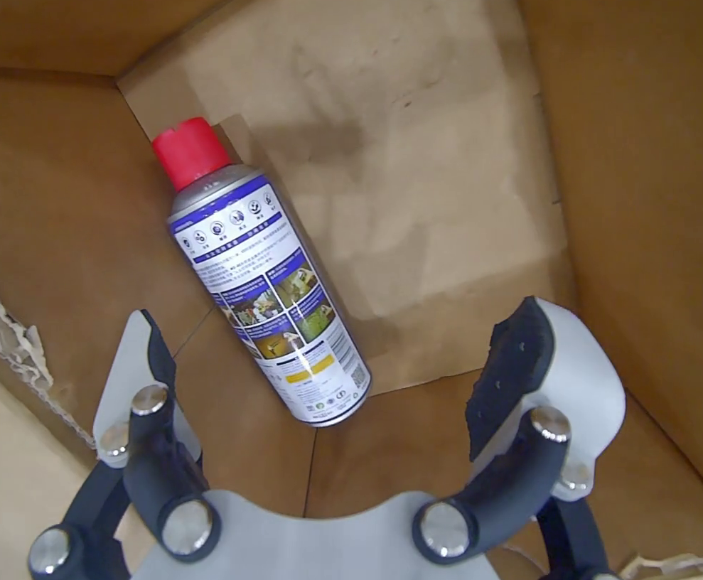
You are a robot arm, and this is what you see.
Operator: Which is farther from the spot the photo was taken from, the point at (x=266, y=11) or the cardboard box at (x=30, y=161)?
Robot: The point at (x=266, y=11).
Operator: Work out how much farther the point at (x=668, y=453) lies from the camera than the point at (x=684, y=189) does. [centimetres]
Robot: 6.0 cm.
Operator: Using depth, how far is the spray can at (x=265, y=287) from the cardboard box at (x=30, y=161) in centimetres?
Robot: 11.3 cm.
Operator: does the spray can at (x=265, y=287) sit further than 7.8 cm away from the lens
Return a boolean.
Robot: True
